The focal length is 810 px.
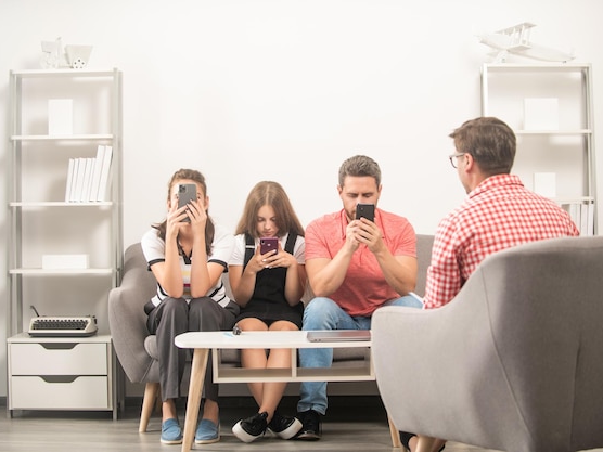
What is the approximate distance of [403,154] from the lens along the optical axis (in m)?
4.32

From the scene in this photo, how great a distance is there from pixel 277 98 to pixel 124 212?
1020mm

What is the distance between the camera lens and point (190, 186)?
3500mm

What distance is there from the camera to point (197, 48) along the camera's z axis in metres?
4.37

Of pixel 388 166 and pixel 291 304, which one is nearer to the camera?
pixel 291 304

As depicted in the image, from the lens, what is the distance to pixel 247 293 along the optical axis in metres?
3.64

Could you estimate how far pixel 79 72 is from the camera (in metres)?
4.13

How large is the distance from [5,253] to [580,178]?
3069 mm

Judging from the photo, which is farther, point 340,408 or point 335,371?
point 340,408

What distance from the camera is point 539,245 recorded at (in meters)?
1.82

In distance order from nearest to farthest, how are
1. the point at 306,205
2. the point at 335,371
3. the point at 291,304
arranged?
the point at 335,371, the point at 291,304, the point at 306,205

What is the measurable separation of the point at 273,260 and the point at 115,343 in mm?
802

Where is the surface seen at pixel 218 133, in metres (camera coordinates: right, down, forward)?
(-0.44, -0.49, 4.34)

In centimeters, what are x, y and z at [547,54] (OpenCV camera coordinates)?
(125, -87, 413)

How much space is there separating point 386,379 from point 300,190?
7.15 ft

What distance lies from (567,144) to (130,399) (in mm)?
2672

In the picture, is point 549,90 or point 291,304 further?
point 549,90

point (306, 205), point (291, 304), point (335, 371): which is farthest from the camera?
point (306, 205)

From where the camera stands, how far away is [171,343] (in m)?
3.31

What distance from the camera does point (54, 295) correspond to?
4347 millimetres

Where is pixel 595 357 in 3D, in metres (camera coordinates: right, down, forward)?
(0.69, 0.31, 1.89)

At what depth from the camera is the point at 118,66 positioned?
436 cm

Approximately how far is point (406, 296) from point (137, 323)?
1.21 metres
